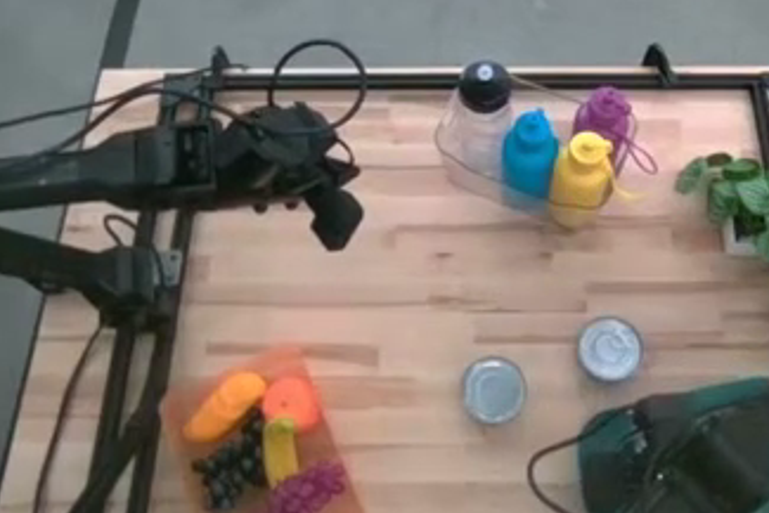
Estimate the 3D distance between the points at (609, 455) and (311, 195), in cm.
42.4
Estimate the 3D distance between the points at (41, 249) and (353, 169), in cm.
35.0
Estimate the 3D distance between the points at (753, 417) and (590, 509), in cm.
23.1
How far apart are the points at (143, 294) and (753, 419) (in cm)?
69.0
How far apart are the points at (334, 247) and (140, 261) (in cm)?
28.6
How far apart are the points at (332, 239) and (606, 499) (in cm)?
39.3
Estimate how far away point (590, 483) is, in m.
0.788
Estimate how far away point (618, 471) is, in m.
0.794
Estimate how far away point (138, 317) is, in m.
0.941
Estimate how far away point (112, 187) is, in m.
0.676
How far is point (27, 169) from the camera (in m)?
0.678
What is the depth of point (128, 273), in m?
0.901
